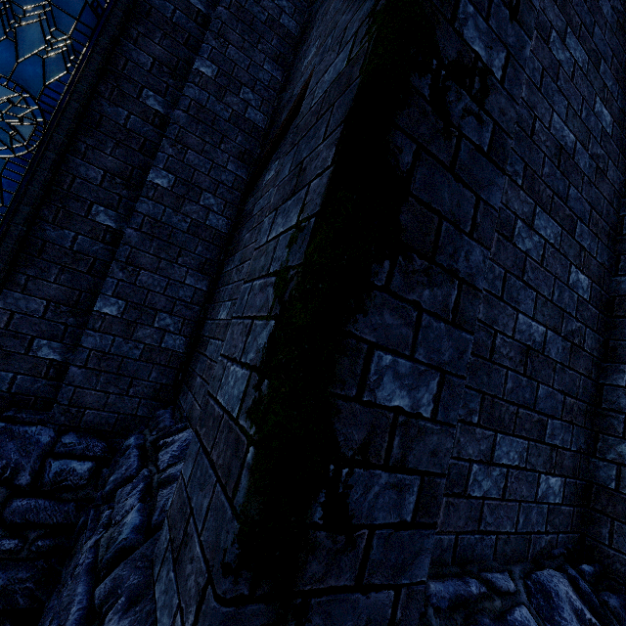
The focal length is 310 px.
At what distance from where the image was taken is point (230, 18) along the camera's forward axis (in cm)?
384

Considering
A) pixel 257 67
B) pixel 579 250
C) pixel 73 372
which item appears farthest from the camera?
pixel 257 67

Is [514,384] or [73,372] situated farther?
[73,372]

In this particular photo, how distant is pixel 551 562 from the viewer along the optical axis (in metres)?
2.04

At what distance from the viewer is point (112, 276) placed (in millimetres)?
3217

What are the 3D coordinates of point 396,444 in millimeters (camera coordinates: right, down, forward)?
(285, 448, 1066)

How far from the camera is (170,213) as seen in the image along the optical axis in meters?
3.48

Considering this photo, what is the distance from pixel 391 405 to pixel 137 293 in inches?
124

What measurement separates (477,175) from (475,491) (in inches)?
64.3

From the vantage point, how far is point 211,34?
3.73 meters

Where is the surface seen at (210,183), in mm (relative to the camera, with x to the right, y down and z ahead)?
(-1207, -1531, 3697)

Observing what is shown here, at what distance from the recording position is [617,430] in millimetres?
2330

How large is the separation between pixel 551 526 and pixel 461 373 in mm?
1818

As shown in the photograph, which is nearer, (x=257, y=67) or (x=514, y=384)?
(x=514, y=384)

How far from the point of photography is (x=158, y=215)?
3426 mm

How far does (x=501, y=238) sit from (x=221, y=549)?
80.3 inches

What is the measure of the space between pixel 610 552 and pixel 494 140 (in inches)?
112

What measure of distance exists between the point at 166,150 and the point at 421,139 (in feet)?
10.8

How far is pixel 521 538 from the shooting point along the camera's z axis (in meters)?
1.95

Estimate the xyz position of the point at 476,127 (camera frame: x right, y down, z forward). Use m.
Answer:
(0.68, -0.77, 1.30)

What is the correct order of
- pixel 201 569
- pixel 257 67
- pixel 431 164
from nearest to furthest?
1. pixel 201 569
2. pixel 431 164
3. pixel 257 67

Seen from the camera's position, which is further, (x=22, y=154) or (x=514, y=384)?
(x=22, y=154)

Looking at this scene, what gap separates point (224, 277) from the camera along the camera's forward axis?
11.9 feet
